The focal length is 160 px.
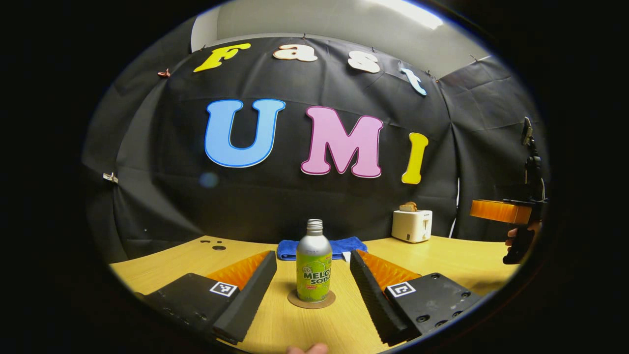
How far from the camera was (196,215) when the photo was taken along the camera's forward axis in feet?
1.69

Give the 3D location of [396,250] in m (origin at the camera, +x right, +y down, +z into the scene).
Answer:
(0.309, 0.304, 0.467)

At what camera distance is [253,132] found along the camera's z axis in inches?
21.21

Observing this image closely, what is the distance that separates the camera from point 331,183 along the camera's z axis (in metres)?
0.59

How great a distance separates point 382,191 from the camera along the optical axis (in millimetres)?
632

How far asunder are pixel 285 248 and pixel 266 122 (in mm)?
520

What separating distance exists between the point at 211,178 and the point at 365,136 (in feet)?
2.15

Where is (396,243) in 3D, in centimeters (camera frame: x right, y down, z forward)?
(35.8, 31.6, 55.5)

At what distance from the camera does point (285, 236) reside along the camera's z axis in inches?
22.53

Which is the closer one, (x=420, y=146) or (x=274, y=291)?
(x=274, y=291)

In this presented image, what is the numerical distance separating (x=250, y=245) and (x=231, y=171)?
0.33 meters

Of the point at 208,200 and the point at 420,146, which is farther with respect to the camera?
the point at 420,146

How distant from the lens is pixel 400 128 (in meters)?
0.64

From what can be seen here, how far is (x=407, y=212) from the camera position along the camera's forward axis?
59.4 cm

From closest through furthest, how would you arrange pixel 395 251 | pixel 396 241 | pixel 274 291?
pixel 274 291, pixel 395 251, pixel 396 241

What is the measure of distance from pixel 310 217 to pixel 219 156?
1.456 feet

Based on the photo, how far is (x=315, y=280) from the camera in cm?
20.6
